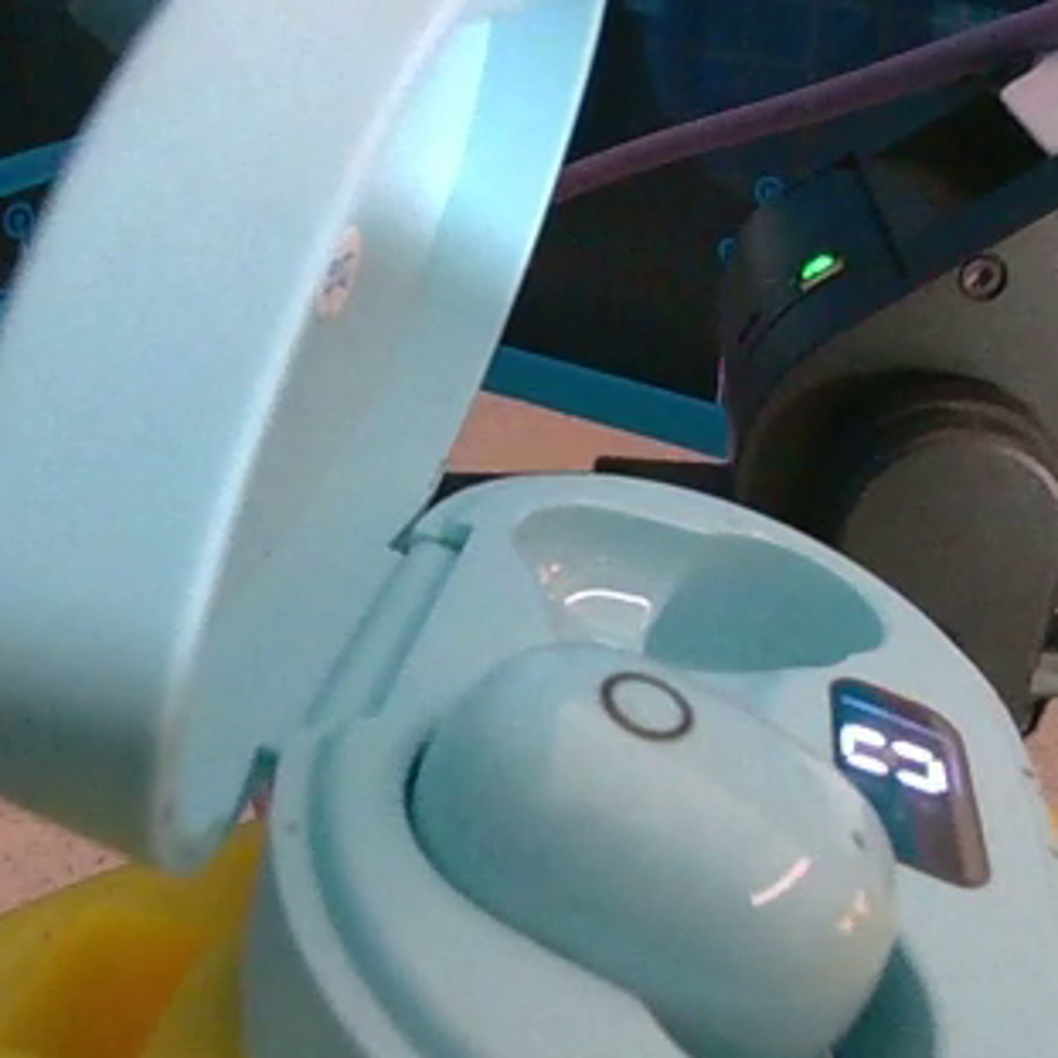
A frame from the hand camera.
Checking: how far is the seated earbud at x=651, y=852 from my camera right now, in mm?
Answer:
It's 51 millimetres away.
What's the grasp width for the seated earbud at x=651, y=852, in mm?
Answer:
I'd say 13 millimetres.
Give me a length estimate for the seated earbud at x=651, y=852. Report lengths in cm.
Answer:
It's 2.0 centimetres long.
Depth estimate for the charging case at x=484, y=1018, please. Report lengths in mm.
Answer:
The depth is 46 millimetres.
